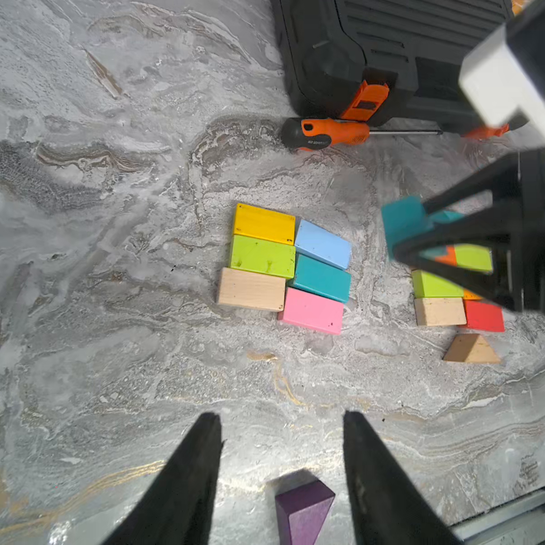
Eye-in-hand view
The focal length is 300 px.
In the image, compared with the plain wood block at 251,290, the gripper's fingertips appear lower.
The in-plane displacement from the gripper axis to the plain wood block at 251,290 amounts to 2.8 cm to the left and 5.7 cm down.
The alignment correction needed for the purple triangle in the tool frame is 1.6 cm to the right and 17.8 cm down.
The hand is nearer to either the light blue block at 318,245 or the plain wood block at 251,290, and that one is the plain wood block.
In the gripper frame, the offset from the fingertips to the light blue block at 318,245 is 3.5 cm to the right, 3.8 cm down and 21.4 cm forward.
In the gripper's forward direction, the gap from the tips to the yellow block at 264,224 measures 20.8 cm.
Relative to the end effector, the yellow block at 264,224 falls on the left.
